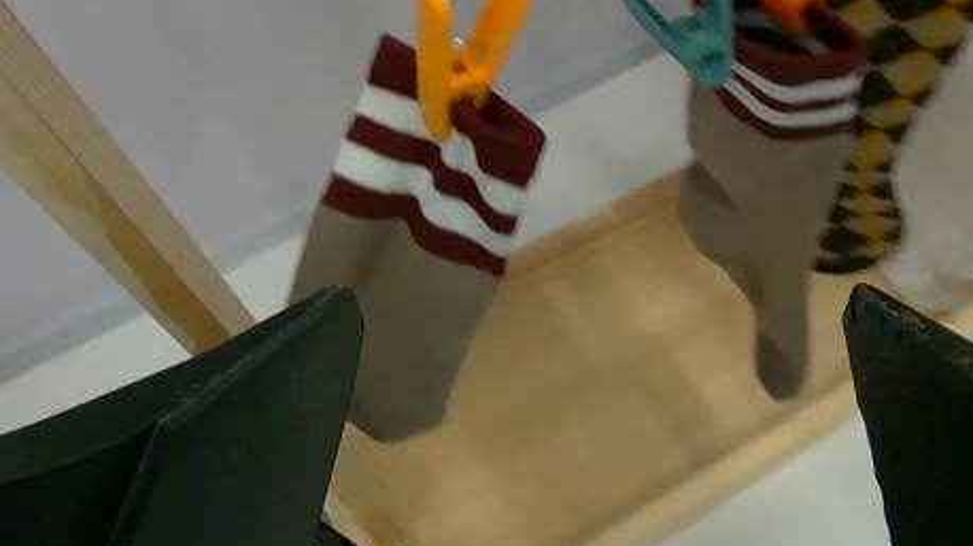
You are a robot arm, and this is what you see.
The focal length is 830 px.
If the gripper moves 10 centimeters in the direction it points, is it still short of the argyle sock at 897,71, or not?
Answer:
Yes
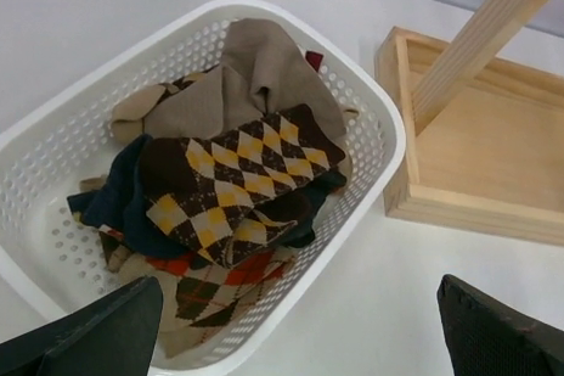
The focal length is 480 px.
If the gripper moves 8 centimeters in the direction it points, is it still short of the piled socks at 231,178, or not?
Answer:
Yes
